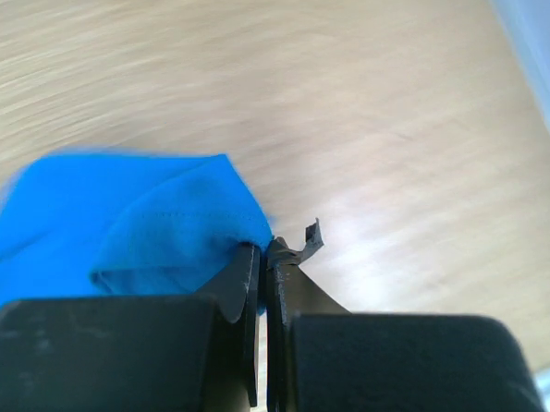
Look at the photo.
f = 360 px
[request] What distance separates the point at column 274, row 136 from the camera?
(A) 34 cm
(B) 71 cm
[reply] (A)
[request] Measure how far the point at column 454, row 44 and the point at column 435, row 167 are from each other.
(A) 6 cm
(B) 13 cm
(C) 9 cm
[reply] (B)
[request] Guess how far the point at column 454, row 44 is from the lens.
(A) 20 cm
(B) 11 cm
(C) 35 cm
(D) 63 cm
[reply] (C)
[request] distance from camera to the point at column 418, row 181?
(A) 98 cm
(B) 58 cm
(C) 165 cm
(D) 34 cm
[reply] (D)
